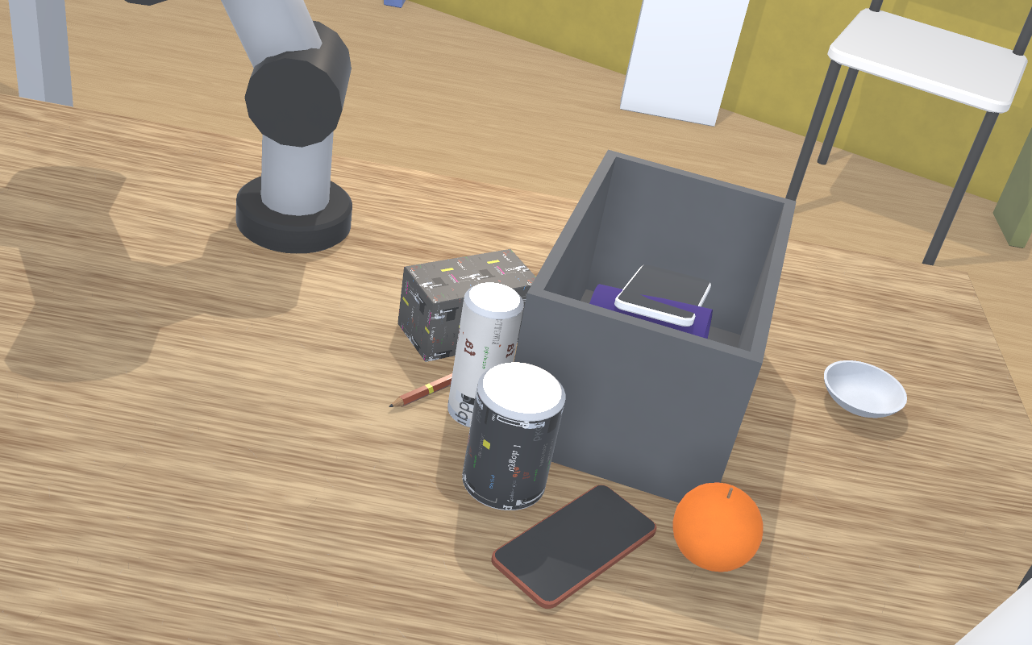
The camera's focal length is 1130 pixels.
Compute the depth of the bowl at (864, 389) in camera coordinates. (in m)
approx. 1.19 meters
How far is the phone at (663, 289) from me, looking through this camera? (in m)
approx. 1.11 meters
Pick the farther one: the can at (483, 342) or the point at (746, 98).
the point at (746, 98)
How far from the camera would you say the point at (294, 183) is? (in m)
approx. 1.22 meters
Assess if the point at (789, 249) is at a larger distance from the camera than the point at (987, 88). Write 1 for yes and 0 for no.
0
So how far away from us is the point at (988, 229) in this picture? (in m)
approx. 3.10 meters
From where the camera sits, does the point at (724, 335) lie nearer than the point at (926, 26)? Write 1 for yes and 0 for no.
1
